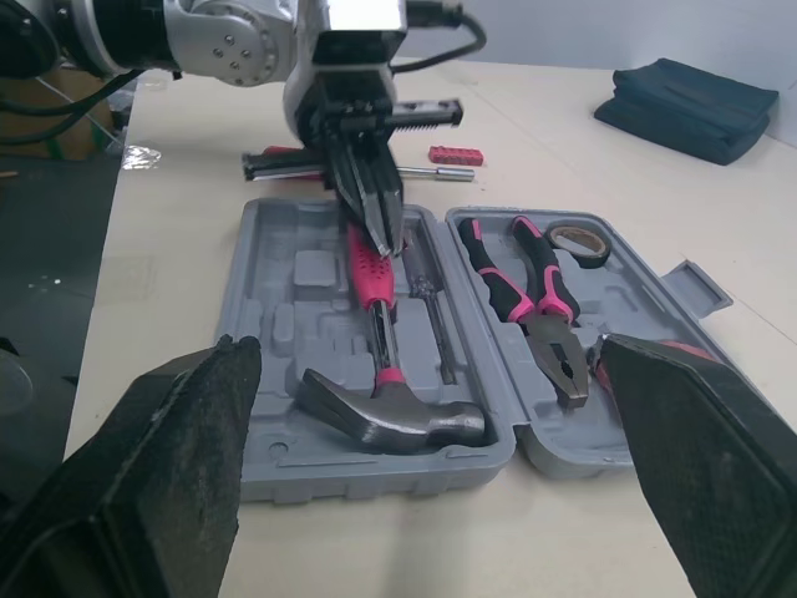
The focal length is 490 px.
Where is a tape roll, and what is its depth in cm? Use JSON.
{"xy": [590, 249], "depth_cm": 33.3}
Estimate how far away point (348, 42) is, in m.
0.229
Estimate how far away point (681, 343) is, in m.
0.259
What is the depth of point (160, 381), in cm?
7.0
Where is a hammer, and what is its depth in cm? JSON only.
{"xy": [391, 420], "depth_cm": 19.2}
